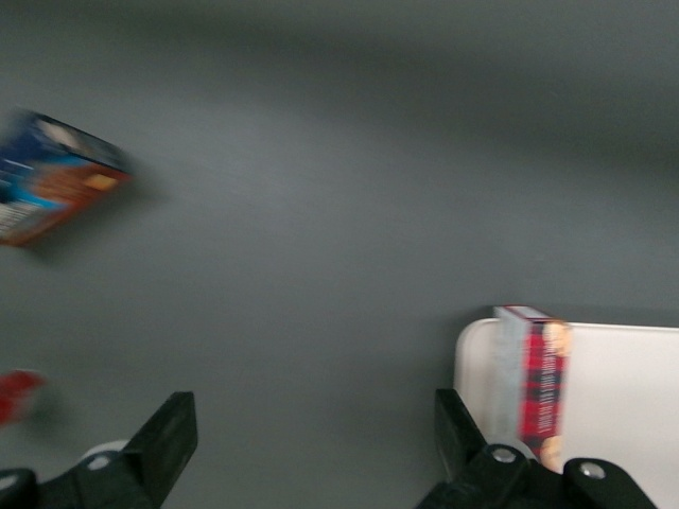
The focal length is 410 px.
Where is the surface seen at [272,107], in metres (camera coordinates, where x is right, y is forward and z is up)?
(-0.076, 0.446, 0.166)

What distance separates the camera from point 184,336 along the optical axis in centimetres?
45.0

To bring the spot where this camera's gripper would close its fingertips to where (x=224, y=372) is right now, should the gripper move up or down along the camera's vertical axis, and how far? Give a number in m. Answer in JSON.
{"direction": "down", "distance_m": 0.072}

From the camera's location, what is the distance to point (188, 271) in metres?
0.449

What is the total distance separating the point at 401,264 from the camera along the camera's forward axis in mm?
450

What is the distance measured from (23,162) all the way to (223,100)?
199 millimetres

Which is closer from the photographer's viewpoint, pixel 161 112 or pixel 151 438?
pixel 151 438

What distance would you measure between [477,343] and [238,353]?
0.260 metres

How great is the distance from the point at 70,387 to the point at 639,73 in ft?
2.341

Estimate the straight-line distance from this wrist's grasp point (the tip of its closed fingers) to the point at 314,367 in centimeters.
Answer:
29.6

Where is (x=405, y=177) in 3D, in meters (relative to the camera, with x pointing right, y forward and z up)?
(0.069, 0.448, 0.090)

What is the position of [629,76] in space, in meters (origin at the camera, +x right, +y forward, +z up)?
(0.315, 0.449, 0.201)

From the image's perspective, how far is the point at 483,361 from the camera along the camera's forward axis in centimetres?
44.0

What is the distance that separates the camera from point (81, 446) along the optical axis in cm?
45.2

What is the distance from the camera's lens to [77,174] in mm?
413

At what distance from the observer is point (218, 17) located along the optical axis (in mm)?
444

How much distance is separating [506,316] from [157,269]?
0.371 m

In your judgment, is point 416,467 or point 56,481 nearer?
point 56,481

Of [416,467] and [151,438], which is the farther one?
[416,467]

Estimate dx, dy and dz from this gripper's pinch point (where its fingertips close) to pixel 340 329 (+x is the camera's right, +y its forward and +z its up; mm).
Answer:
(9, 288, -23)

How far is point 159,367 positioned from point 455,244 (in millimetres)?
352

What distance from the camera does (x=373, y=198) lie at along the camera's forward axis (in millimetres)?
448

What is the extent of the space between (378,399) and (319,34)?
405 mm

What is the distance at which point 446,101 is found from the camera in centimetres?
44.8

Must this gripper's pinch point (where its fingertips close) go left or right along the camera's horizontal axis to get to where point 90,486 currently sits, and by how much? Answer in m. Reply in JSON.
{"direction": "left", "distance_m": 0.046}
